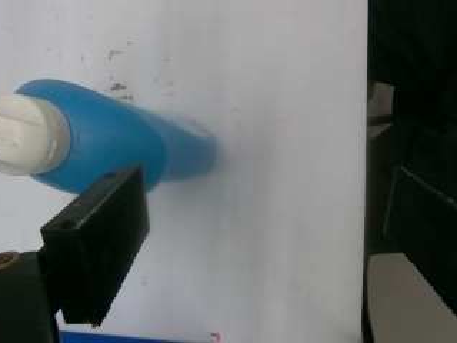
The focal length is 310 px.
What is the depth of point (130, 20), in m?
0.302
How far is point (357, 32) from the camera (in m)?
0.277
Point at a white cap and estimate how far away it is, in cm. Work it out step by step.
Location: (0, 135)
Endpoints: (10, 95), (10, 173)
Apparent size = 173 - 95 = 78 px
True size ≈ 3.1 cm
Depth = focal length * true size / apparent size = 310 * 3.1 / 78 = 12.3 cm
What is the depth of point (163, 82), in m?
0.304
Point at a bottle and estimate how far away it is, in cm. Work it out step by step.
Location: (110, 143)
Endpoints: (68, 190), (96, 91)
Apparent size = sqrt((96 - 68)^2 + (190 - 91)^2) = 103 px
True size ≈ 4.9 cm
Depth = focal length * true size / apparent size = 310 * 4.9 / 103 = 14.7 cm
